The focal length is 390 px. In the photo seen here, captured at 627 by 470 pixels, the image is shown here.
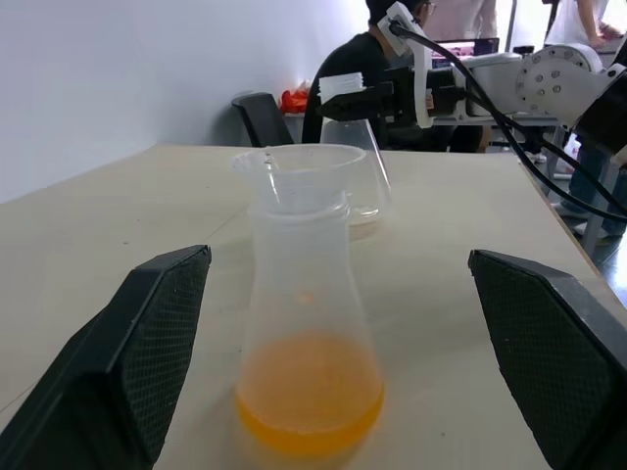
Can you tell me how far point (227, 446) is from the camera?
20.0 centimetres

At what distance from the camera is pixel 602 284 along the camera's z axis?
338mm

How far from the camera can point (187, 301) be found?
0.269 feet

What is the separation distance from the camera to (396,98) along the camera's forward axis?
345mm

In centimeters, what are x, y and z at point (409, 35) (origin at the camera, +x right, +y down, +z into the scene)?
(8.1, -16.8, 32.1)

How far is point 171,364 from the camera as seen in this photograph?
7.2 centimetres

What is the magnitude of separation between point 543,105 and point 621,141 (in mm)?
62

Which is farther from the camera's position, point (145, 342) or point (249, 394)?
point (249, 394)

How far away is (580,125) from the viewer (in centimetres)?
30.1

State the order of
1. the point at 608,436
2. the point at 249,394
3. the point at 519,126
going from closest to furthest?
the point at 608,436
the point at 249,394
the point at 519,126

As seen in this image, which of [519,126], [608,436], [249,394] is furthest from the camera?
[519,126]

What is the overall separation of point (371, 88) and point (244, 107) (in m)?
0.788

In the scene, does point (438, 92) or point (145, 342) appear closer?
point (145, 342)

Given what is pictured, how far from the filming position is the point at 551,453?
68mm

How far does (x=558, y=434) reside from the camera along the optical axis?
0.218 ft

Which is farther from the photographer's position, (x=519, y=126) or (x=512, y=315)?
(x=519, y=126)

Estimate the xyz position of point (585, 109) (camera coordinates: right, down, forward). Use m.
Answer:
(0.211, -0.098, 0.295)

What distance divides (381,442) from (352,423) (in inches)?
0.71

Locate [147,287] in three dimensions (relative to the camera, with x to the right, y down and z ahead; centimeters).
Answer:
(-3.0, 0.9, 6.9)

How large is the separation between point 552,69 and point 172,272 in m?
0.340

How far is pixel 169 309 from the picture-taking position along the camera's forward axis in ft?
0.240

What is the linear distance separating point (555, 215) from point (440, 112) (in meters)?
0.253

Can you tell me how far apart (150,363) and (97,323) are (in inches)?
0.43
